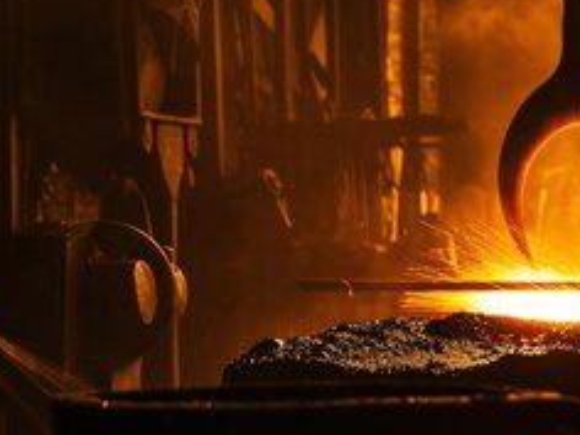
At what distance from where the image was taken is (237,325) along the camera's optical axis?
395 inches

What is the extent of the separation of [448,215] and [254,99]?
15.6 feet

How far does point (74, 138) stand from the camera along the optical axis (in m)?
8.68

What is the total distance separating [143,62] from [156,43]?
25cm

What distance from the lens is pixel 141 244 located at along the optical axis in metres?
8.06

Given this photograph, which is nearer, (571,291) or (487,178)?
(571,291)

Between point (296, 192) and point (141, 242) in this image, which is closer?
point (141, 242)

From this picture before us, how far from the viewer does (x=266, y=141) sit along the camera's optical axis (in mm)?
11159

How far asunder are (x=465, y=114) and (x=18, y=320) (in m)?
9.40

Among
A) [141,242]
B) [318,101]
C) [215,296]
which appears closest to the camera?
[141,242]

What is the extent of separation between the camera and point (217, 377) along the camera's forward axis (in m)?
10.2

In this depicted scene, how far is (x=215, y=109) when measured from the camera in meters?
10.4

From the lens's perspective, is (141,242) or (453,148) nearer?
(141,242)

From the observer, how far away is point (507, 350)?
14.8ft

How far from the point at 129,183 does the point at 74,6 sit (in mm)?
928

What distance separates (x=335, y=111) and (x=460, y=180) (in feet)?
9.86

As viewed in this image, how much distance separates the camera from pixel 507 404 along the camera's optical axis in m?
1.89

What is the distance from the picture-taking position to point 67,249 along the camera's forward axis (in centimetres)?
781

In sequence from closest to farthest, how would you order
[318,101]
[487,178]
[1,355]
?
1. [1,355]
2. [318,101]
3. [487,178]

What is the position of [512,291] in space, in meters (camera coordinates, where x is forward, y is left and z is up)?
(6.56, -0.83, -0.28)

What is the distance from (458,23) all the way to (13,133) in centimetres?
927

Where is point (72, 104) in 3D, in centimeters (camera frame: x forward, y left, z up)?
(869, 107, 56)

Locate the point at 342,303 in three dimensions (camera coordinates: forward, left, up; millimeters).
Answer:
(10787, -325, -529)
